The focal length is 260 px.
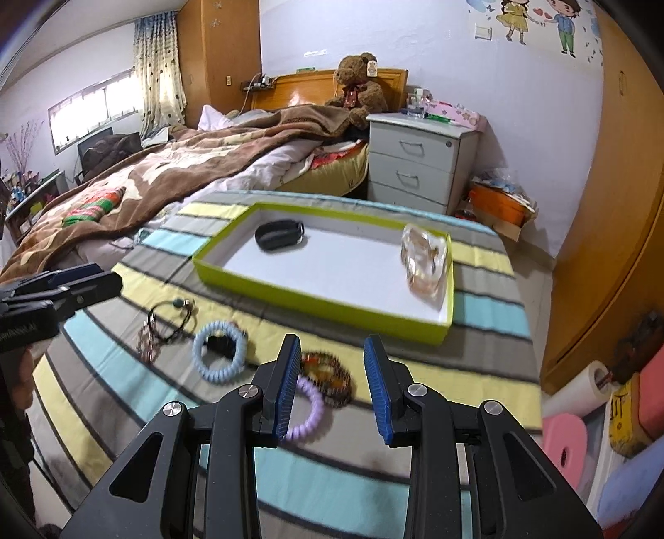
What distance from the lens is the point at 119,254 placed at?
476 millimetres

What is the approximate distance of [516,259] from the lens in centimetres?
109.3

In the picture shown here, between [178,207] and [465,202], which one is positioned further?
[465,202]

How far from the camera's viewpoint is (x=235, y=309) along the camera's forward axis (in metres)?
0.253

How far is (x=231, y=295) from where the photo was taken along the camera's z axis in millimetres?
267

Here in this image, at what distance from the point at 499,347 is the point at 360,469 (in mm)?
172

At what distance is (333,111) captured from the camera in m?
1.061

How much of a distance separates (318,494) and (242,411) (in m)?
0.124

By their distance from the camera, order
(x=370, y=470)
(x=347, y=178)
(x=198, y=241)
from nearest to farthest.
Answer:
(x=370, y=470) < (x=198, y=241) < (x=347, y=178)

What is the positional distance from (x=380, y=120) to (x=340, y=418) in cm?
104.2

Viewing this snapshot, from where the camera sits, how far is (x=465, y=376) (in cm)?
18.9

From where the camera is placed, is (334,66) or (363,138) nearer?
(363,138)

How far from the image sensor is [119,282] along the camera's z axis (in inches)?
5.33

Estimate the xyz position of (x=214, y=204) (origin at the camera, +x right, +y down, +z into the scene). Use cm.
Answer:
(-22.6, -14.5, 44.8)

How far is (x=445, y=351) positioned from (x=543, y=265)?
4.538 feet

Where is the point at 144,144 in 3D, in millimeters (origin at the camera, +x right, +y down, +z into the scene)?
(-1825, -1320, 1745)

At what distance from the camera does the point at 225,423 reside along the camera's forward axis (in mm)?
61

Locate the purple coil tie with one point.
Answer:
(307, 414)
